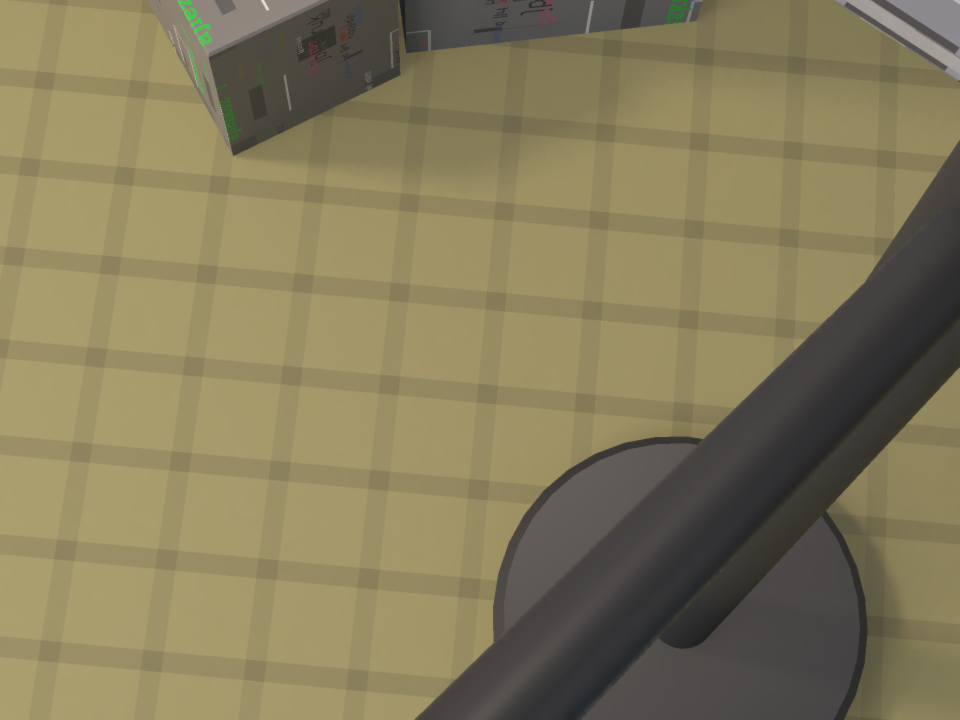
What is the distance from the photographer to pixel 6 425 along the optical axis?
23.11 inches

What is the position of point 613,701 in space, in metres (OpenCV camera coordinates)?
(0.039, 0.100, 0.553)

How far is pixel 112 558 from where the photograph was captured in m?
0.576

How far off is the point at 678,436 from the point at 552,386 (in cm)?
4.3

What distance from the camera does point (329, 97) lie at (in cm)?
61.2

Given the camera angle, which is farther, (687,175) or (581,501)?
(687,175)

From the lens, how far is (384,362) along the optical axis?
1.956 ft

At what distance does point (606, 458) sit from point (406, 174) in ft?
0.386

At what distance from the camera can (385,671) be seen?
1.863ft

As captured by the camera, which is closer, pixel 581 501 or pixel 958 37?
pixel 581 501

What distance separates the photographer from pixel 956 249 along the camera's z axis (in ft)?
0.759

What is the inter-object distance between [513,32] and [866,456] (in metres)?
0.319

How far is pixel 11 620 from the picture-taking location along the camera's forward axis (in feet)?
1.868

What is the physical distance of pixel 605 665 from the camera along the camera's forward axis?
186 mm

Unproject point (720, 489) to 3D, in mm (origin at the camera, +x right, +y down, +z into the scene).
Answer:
(26, 14, 201)

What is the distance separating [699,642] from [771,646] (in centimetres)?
2.4

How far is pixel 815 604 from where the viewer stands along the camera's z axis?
1.847 feet

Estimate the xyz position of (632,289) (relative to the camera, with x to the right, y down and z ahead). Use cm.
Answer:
(4.9, -2.3, 60.6)

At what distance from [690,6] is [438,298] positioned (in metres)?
0.129

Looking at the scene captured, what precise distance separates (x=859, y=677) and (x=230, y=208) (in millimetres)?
247
